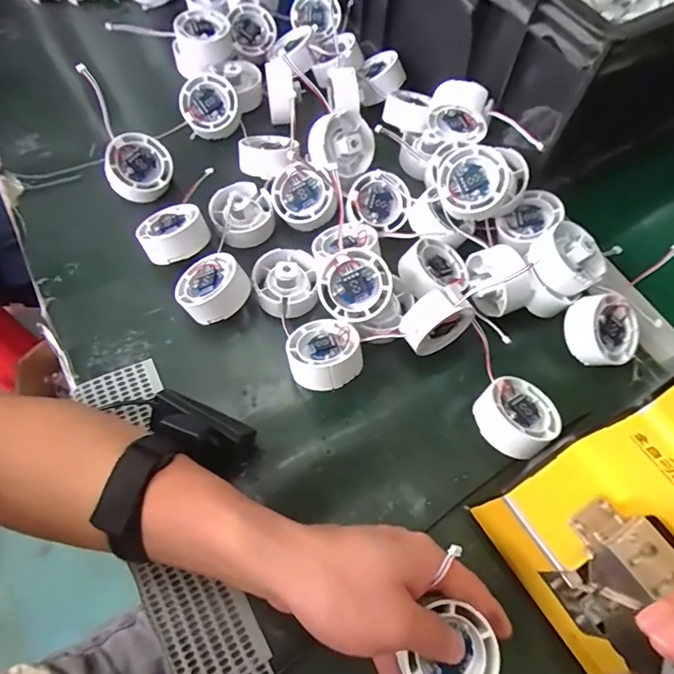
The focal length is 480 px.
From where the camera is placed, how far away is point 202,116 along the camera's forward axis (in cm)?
46.5

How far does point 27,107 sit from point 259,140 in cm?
28.4

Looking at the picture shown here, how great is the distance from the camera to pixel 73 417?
0.297 metres

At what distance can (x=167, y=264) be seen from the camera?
397 mm

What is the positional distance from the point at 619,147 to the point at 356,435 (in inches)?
14.84

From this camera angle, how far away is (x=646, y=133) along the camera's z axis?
0.470 meters

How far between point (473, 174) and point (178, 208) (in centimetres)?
24.7

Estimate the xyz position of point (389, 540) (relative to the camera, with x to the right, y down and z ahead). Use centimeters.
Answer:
(2.8, 10.8, 25.6)

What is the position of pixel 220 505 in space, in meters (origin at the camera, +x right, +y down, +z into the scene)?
(-0.062, 0.090, 0.259)

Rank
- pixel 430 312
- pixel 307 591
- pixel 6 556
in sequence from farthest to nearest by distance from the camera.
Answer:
pixel 6 556 > pixel 430 312 > pixel 307 591

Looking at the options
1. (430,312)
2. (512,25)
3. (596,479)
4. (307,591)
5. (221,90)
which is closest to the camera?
(307,591)

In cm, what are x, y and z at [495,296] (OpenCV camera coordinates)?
(12.7, -3.2, 38.5)

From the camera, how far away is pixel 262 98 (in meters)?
0.499

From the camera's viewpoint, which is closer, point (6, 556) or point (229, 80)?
point (229, 80)

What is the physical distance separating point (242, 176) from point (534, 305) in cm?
27.4

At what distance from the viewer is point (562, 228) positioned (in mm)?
379

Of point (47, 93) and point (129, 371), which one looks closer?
point (129, 371)

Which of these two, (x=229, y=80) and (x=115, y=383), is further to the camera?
(x=229, y=80)

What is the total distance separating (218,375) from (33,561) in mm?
895

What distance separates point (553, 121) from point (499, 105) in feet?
0.178

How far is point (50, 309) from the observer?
39.4 cm

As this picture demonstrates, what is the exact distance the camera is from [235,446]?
321 mm

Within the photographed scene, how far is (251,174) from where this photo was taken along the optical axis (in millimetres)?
447
